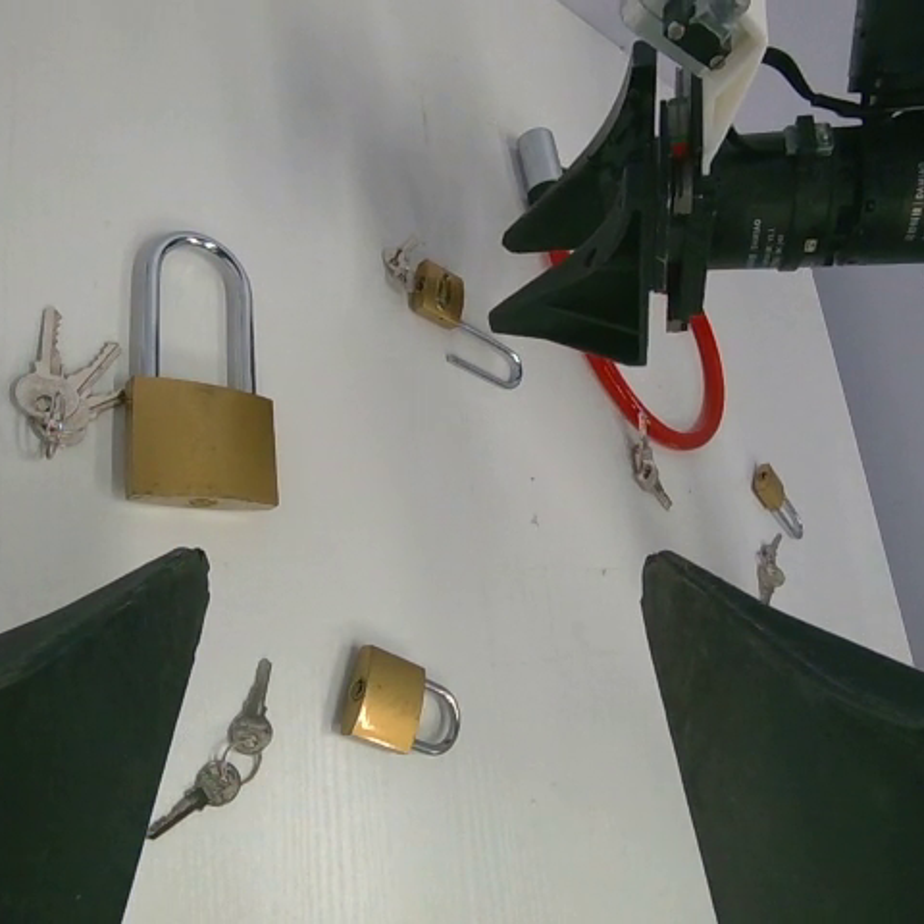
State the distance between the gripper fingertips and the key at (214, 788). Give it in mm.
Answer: About 162 mm.
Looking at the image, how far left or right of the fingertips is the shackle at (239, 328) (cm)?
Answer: 8.0 cm to the left.
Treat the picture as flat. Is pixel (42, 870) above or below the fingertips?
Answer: Below.
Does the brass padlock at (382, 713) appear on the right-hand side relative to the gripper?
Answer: No.
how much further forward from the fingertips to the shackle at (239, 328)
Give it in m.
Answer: About 0.167 m.
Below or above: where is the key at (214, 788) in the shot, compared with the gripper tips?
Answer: Below.
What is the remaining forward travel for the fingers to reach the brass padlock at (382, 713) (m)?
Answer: About 0.037 m.
